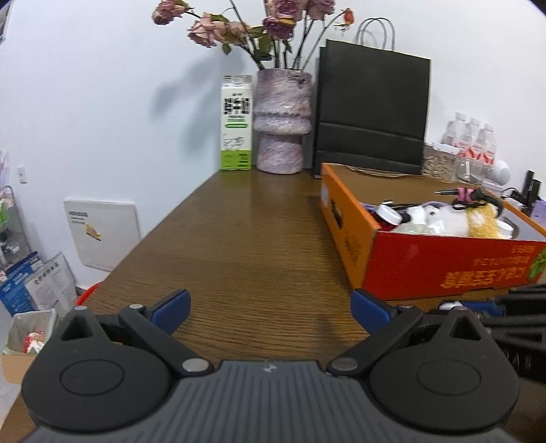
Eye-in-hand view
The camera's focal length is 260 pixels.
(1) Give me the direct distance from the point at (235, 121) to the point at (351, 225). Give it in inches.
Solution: 16.7 inches or so.
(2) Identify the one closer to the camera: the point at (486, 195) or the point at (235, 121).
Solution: Closer: the point at (486, 195)
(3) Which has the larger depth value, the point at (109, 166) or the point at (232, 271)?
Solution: I'd go with the point at (109, 166).
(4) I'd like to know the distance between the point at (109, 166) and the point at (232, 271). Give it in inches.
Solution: approx 29.9 inches
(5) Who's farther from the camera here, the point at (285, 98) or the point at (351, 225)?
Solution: The point at (285, 98).
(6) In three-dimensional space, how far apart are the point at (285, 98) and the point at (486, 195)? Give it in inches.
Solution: approx 16.4 inches
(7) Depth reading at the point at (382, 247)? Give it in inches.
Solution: Estimated at 7.1 inches.
